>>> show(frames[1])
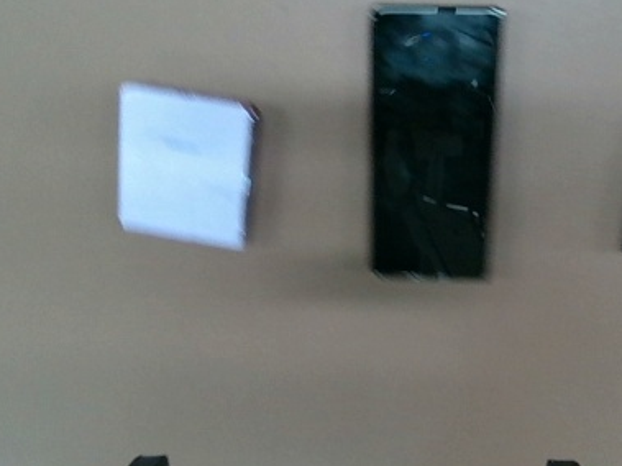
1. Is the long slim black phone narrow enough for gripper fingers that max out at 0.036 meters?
No
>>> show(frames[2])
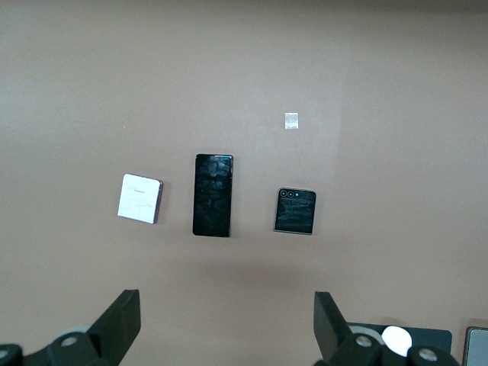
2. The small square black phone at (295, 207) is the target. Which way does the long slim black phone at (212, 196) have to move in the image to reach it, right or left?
right
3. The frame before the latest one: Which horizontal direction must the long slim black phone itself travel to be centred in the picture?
left
